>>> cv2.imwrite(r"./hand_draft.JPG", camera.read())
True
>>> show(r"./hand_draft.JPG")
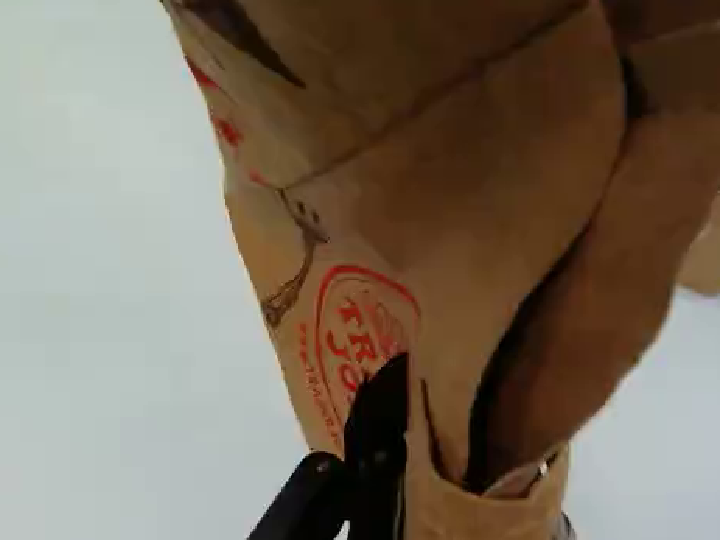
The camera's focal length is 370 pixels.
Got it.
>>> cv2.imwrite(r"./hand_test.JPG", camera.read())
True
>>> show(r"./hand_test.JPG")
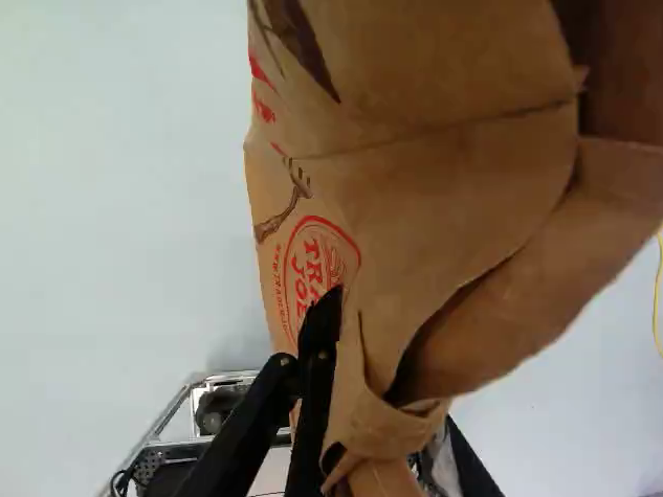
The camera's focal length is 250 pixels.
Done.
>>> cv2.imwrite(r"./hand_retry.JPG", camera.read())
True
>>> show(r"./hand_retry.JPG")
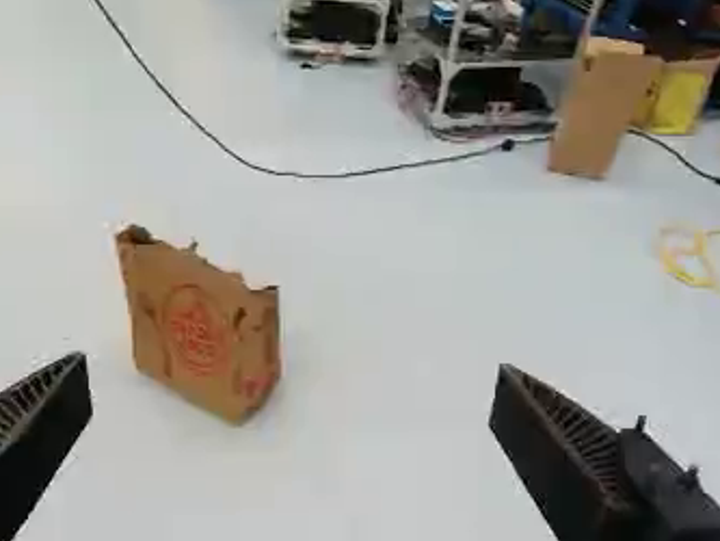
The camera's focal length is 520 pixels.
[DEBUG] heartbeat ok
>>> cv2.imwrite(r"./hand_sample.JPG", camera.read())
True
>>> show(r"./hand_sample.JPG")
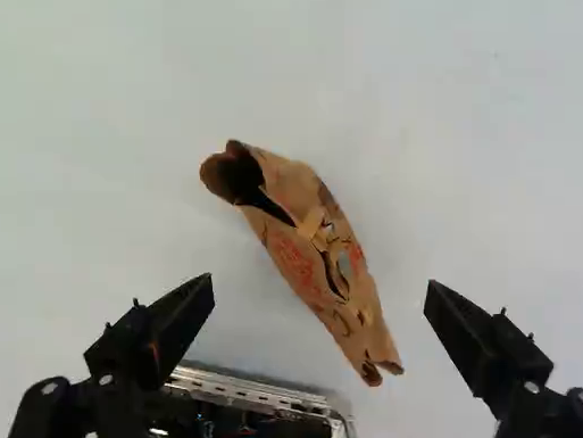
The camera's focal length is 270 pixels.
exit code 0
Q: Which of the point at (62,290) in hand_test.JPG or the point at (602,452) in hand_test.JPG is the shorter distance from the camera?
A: Closer: the point at (62,290) in hand_test.JPG
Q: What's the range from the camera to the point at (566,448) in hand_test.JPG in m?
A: It's 0.90 m away.
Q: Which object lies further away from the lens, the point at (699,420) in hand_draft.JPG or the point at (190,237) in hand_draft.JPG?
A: Farther: the point at (190,237) in hand_draft.JPG
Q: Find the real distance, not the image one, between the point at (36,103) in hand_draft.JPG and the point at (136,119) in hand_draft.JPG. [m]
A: 0.50 m or so.
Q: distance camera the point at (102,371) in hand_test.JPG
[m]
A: I'd estimate 0.73 m.
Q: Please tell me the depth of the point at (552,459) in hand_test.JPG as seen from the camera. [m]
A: Roughly 0.89 m from the viewpoint.
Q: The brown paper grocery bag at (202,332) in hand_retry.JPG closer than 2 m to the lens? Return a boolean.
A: True
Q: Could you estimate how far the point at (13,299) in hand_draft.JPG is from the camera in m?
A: Its depth is about 1.22 m.
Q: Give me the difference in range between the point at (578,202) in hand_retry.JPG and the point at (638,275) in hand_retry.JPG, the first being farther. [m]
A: Close to 0.26 m.
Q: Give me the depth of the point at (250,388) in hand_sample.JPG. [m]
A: It's roughly 0.64 m from the lens.
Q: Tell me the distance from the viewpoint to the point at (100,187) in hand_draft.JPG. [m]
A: 1.60 m, roughly.
